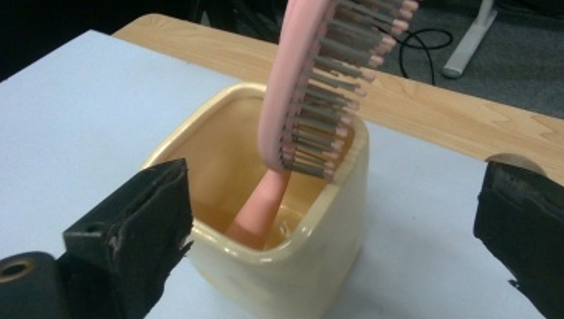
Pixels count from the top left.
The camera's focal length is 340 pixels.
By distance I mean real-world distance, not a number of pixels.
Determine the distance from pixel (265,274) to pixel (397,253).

About 13.0 cm apart.

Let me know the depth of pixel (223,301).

That's 21.6 cm.

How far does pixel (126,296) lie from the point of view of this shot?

Estimated at 6.5 cm.

